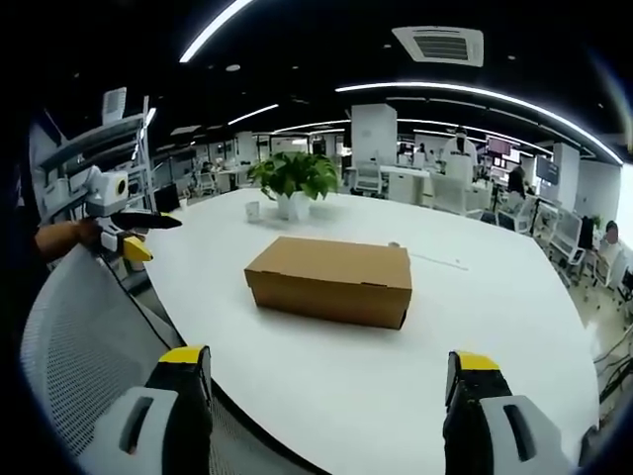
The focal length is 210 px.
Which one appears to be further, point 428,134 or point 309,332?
point 428,134

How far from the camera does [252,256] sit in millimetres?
605

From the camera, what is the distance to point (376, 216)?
0.919 m

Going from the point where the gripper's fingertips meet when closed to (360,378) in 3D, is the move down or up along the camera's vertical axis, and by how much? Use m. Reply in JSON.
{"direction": "down", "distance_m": 0.125}

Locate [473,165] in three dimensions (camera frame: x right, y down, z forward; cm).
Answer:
(197.7, -120.5, 214.0)

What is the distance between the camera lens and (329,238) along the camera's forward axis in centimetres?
70.0

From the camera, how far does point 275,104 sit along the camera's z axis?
430.2 cm

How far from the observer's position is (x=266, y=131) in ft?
17.622

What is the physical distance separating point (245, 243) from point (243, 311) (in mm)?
351

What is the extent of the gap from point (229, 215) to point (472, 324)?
114.2cm

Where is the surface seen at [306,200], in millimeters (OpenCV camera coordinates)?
(-92, -234, 879)

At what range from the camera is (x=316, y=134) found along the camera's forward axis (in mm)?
5318

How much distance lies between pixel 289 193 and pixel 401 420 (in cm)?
72.2

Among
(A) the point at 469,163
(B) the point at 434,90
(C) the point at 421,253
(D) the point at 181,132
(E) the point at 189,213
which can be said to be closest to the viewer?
(C) the point at 421,253

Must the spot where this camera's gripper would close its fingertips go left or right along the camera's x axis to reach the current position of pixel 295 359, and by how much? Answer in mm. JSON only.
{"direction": "left", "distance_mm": 62}

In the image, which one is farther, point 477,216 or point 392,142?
point 392,142

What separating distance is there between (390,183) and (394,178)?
108 millimetres

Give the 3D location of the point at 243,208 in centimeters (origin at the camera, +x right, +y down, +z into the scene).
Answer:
(-50.0, -27.6, 115.7)

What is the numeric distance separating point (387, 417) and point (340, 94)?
593.3cm

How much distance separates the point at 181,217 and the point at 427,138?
21.630 feet

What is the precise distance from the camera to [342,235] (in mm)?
724

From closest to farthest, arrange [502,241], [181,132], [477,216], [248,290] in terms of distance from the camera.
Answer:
[248,290]
[502,241]
[477,216]
[181,132]

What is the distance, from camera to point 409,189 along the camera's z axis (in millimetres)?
2982

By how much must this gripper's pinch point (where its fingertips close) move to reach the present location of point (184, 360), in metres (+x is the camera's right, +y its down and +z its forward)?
(-0.082, -0.003, -0.052)

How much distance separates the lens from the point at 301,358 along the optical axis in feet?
0.977

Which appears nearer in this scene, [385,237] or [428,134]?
[385,237]

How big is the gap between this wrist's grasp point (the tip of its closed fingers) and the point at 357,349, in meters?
0.212
